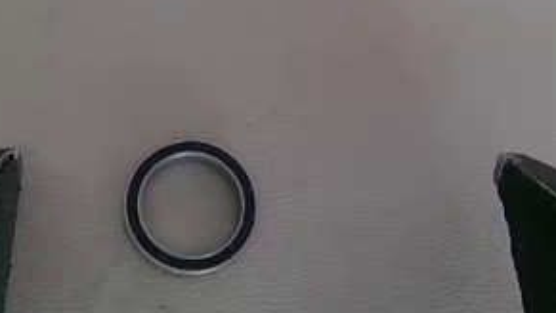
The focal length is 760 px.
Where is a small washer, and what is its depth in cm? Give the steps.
Location: (199, 153)
Edges: (190, 142), (190, 273)
Size in pixels = 273 - 142 = 131 px
Physical size ≈ 1.9 cm
Depth = focal length × physical size / size in pixels = 760 × 1.9 / 131 = 11.0 cm
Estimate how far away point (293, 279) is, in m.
0.11
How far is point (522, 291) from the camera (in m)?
0.09
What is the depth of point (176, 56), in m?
0.12
